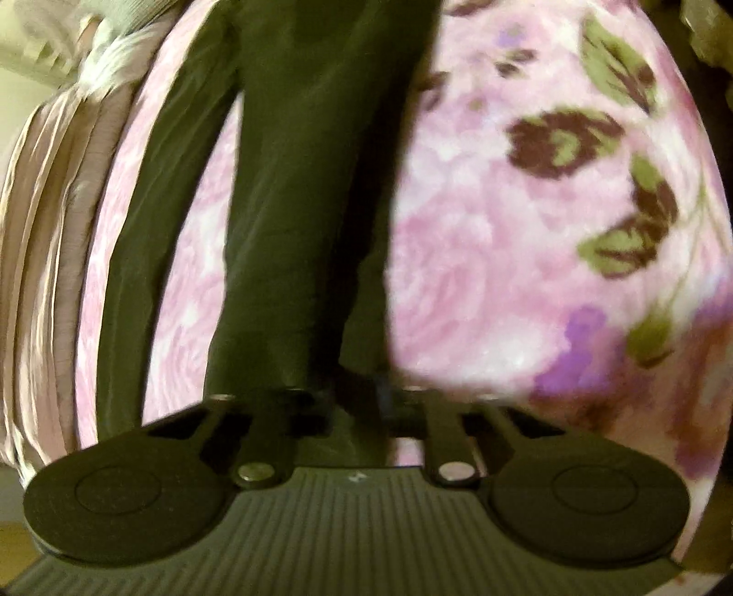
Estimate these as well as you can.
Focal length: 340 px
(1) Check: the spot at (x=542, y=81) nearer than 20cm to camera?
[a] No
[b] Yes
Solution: [b]
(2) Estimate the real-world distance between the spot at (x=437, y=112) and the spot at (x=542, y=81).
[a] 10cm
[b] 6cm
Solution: [b]
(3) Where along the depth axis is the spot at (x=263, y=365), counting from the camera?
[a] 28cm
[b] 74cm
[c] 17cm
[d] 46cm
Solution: [c]
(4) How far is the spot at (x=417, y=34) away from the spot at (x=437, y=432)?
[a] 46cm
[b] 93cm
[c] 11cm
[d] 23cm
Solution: [d]
